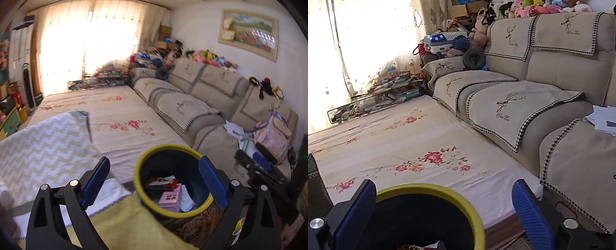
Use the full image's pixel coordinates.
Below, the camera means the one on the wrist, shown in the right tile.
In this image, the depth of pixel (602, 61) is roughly 1.0 m.
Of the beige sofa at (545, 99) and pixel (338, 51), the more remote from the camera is pixel (338, 51).
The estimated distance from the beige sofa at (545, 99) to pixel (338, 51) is 2.5 m.
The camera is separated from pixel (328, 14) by 1.9 m.
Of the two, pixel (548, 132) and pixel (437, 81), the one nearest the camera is pixel (548, 132).
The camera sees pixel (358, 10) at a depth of 2.1 m.
